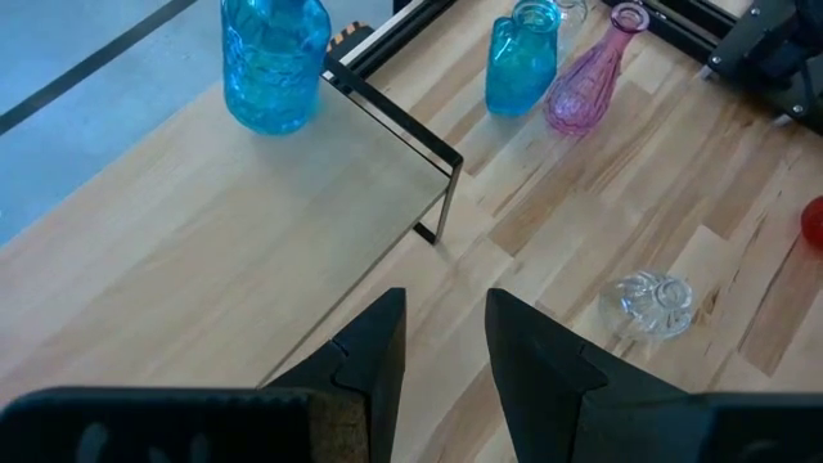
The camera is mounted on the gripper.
Hand cam up/down from the gripper axis for the blue vase at (x=275, y=30) - up
fingertips → the pink vase at (x=579, y=98) - 42.0 centimetres
left or right from the fingertips to the blue vase at (x=275, y=30) - left
forward gap from the gripper tips along the gripper's axis to the blue vase at (x=275, y=30) - 17.8 centimetres
